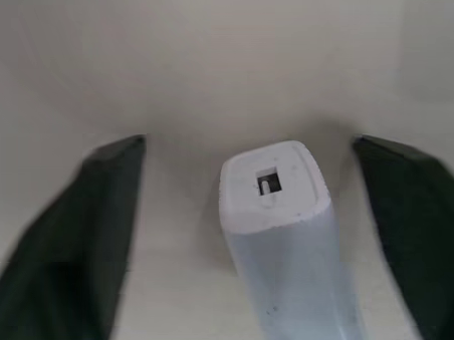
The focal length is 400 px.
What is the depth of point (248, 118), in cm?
9.9
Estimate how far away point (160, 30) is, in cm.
9.2
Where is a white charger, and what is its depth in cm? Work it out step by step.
Pixel: (276, 218)
Edge pixels: (237, 270), (338, 245)
Size in the image = sqrt((338 - 237)^2 + (270 - 245)^2) = 104 px
True size: about 2.3 cm
Depth = focal length * true size / size in the image = 400 * 2.3 / 104 = 8.8 cm
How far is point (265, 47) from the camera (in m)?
0.093
